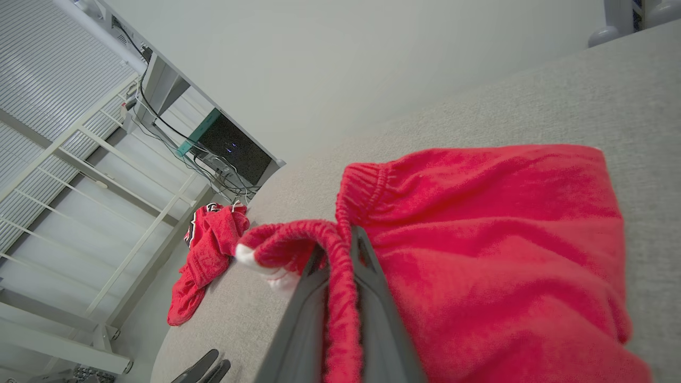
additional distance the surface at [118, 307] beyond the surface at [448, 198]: 173 centimetres
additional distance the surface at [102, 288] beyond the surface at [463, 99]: 154 centimetres
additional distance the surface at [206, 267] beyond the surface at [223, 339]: 9 centimetres
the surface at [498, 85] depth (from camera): 27 centimetres
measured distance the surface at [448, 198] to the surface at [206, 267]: 35 centimetres
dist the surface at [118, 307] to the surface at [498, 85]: 258 centimetres
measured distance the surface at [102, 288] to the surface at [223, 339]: 228 centimetres
